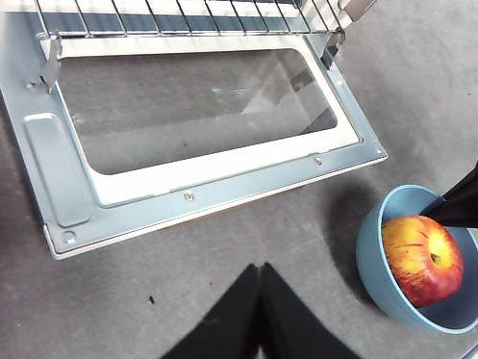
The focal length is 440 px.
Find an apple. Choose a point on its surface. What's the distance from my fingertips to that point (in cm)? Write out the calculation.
Where the fingertips would meet: at (263, 275), depth ≈ 12.3 cm
Apple: at (423, 259), depth ≈ 34.8 cm
Ahead = object depth - fingertip depth = 34.8 - 12.3 = 22.5 cm
Right of the fingertips ≈ 12.9 cm
Down from the fingertips ≈ 4.1 cm
Straight-line distance = √(ahead² + right² + down²) = √(22.5² + 12.9² + 4.1²) = 26.3 cm
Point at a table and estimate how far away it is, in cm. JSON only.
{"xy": [187, 315], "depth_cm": 29.5}
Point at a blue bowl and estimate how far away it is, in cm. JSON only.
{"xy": [383, 270], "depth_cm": 33.0}
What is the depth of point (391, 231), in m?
0.37
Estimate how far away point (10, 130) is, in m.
0.29
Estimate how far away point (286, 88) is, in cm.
45.3
